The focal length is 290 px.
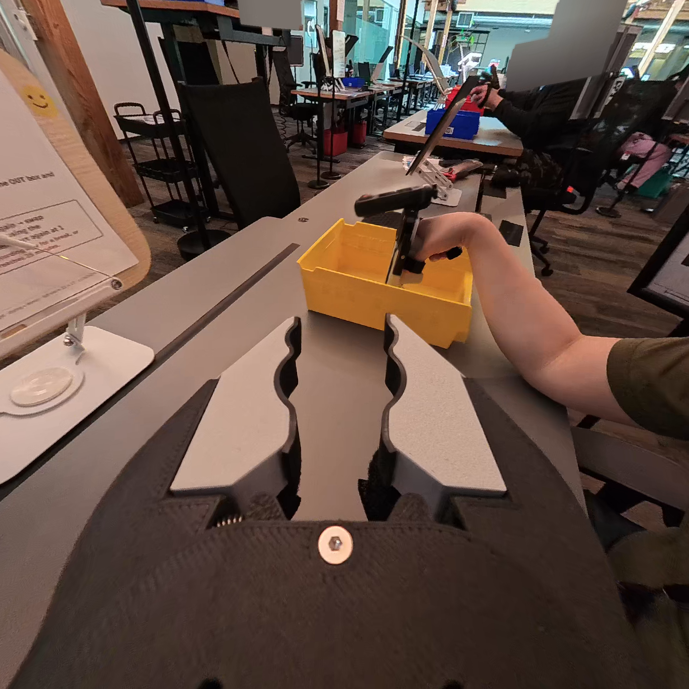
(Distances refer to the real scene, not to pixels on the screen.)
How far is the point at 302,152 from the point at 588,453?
4.990 m

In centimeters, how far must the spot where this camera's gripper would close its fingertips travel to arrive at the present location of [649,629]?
44.6

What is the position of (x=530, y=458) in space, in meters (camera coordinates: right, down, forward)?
(0.044, 0.027, 0.069)

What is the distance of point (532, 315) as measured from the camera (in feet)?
1.328

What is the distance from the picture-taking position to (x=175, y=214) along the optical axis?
2.300 metres

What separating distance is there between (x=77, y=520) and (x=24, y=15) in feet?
10.015

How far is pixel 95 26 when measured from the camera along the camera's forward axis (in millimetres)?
3400

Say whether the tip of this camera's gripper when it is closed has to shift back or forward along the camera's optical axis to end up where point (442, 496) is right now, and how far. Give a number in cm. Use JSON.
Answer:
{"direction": "back", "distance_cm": 9.0}

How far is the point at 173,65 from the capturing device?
1.877 m

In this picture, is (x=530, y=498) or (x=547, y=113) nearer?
(x=530, y=498)

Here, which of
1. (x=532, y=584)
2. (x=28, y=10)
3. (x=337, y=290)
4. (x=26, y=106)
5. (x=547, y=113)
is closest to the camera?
(x=532, y=584)

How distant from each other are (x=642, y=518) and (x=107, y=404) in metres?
1.521

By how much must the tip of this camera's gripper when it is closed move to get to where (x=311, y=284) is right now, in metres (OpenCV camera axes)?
(-0.056, -0.089, 0.339)

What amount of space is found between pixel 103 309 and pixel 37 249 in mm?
1639

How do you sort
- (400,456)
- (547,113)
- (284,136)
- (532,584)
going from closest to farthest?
(532,584) → (400,456) → (547,113) → (284,136)

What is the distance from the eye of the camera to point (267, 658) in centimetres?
3.9

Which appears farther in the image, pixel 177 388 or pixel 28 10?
pixel 28 10

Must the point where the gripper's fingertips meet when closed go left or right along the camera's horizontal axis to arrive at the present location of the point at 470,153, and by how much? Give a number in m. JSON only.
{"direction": "right", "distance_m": 0.712}

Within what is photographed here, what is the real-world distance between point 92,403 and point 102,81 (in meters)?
5.360

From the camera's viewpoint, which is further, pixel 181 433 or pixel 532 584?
pixel 181 433

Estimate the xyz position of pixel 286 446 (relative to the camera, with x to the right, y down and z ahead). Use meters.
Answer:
(-0.014, 0.025, 0.072)

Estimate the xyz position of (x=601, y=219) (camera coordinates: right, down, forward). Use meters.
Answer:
(2.726, -1.329, 3.064)

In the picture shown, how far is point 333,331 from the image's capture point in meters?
0.510

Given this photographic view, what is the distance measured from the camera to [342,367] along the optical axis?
17.79 inches

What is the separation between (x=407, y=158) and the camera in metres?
1.570

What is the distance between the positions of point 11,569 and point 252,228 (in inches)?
29.37

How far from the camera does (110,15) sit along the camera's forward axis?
3.504 m
